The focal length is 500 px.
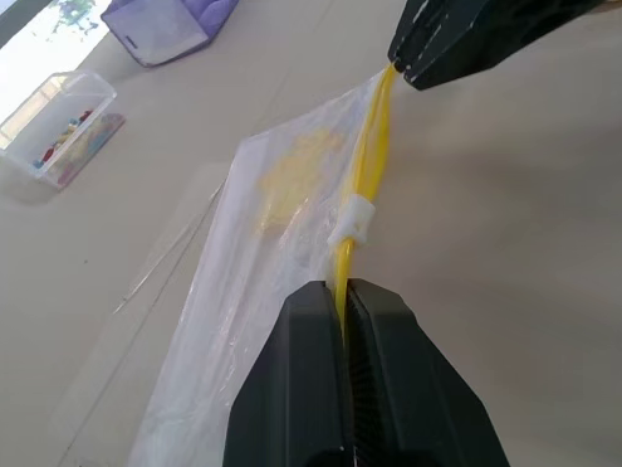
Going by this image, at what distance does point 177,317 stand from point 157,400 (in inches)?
1.60

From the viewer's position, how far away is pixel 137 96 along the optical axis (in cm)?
42.7

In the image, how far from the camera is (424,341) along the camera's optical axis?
73mm

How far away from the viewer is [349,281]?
97mm

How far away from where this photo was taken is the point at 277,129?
0.288m

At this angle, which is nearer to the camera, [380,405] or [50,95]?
[380,405]

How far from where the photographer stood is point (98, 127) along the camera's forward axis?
395 millimetres

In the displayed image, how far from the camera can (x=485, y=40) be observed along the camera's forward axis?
11.0 cm

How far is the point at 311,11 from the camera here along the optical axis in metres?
0.371

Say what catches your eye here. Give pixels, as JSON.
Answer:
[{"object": "clear plastic bag", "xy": [263, 319]}]

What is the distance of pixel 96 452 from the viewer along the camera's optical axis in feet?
0.648

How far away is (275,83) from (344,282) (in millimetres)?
254

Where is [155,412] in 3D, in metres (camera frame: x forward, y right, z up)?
(0.197, -0.064, -0.073)

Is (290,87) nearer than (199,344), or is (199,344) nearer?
(199,344)

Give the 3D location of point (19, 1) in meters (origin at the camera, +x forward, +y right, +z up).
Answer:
(0.682, -0.406, 0.323)

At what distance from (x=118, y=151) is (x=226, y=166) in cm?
13.4

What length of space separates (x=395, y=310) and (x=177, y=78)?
378 mm

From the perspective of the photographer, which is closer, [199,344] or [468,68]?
[468,68]
